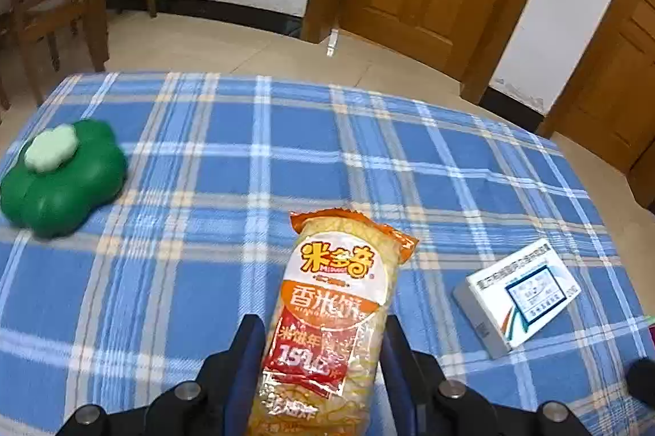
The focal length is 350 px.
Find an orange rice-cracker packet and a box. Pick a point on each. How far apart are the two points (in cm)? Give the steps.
Orange rice-cracker packet: at (311, 404), depth ~ 9.5 cm
Box: at (510, 299), depth ~ 17.8 cm
Gap in the image plane ~ 11.1 cm
Depth gap = 17.8 - 9.5 = 8.3 cm
Distance = sqrt(gap in the image plane**2 + depth gap**2) = sqrt(11.1**2 + 8.3**2) = 13.9 cm
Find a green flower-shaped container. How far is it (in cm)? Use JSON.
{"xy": [51, 204], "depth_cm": 15.3}
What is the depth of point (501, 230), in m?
0.24
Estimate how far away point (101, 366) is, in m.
0.13
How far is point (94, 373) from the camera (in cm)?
13.1
